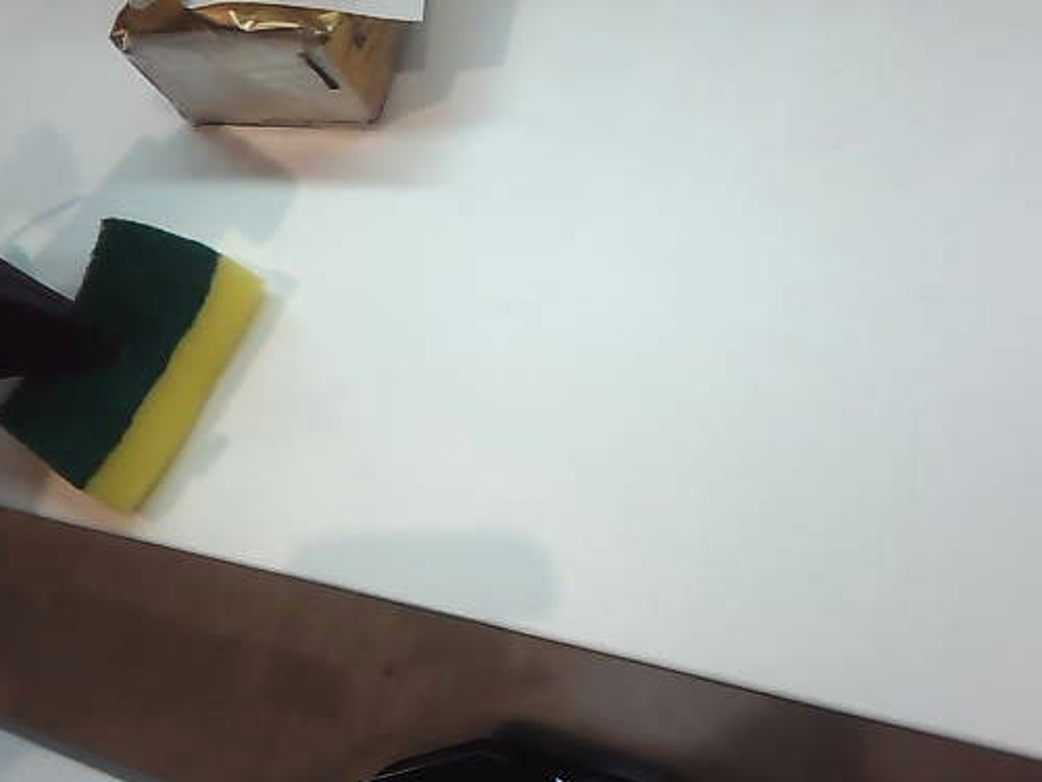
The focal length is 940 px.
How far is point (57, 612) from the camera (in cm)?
145.3
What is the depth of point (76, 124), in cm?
44.8
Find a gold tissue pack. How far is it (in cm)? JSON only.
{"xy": [236, 63], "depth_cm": 35.3}
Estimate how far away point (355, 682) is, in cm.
120.0
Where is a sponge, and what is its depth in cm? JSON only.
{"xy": [176, 303], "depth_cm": 35.5}
